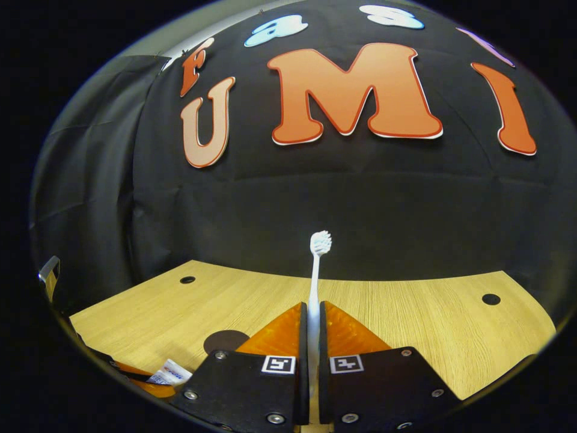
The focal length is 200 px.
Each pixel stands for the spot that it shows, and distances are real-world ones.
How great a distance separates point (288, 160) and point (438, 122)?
0.33m

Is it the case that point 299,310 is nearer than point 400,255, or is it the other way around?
point 299,310

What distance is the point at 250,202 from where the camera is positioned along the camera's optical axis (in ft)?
1.62

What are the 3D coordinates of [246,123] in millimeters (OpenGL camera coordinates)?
(-110, 262, -421)

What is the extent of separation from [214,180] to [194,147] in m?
0.16

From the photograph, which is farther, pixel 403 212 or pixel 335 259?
pixel 335 259

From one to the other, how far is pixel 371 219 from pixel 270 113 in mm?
356

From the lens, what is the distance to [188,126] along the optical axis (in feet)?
1.72

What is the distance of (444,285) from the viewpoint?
12.40 inches

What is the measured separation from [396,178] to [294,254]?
0.32 meters

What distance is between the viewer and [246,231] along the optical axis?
535mm

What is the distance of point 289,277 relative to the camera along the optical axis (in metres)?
0.51

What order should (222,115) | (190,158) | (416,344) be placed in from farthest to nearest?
1. (190,158)
2. (222,115)
3. (416,344)

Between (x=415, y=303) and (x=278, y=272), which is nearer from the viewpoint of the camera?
(x=415, y=303)

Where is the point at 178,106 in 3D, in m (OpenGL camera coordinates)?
(-0.446, 0.481, -0.533)

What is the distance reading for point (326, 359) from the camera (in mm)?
64

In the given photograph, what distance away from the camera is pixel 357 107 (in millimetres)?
302

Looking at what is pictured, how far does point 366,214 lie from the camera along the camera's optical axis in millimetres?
379

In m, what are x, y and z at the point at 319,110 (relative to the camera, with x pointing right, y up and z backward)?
(0.057, 0.248, -0.338)

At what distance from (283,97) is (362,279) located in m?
0.54

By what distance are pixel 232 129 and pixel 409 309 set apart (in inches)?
24.66

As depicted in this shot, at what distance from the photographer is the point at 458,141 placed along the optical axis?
233 millimetres

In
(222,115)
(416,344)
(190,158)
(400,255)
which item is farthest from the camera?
(190,158)
